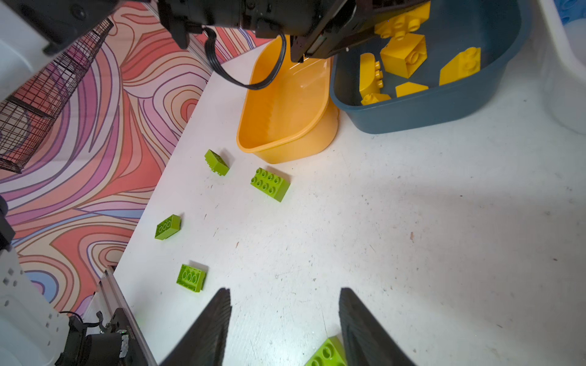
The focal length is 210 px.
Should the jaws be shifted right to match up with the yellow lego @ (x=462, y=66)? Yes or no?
Yes.

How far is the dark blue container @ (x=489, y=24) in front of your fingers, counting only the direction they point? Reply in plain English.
Estimated 209 mm.

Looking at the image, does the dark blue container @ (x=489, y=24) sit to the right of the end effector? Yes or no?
Yes.

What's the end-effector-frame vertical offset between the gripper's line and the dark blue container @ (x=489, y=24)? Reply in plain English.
I'd say 131 mm up.

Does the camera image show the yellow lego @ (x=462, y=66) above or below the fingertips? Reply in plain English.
In the camera image, the yellow lego @ (x=462, y=66) is above the fingertips.

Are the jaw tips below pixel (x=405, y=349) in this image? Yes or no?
No.

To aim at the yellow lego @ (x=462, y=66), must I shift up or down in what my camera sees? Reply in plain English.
Up, in its own frame.

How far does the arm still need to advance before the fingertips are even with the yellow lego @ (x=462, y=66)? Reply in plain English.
166 mm along the approach axis.

